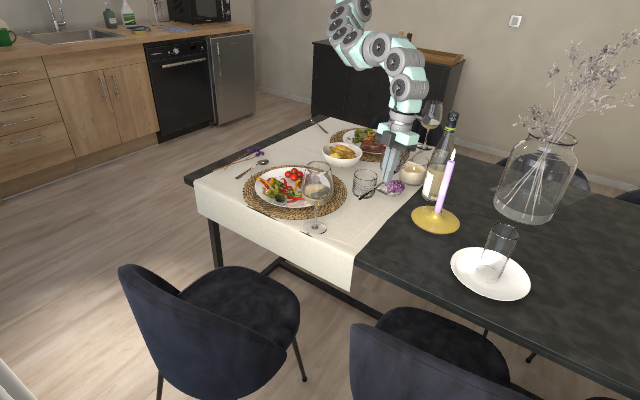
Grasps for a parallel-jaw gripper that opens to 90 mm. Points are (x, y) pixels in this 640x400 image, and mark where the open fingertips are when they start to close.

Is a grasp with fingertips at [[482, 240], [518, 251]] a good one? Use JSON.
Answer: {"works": true}

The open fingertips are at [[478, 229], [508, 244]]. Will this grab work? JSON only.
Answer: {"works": false, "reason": "slips"}

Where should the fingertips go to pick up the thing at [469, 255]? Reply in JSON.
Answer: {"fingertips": [[484, 234], [519, 248]]}

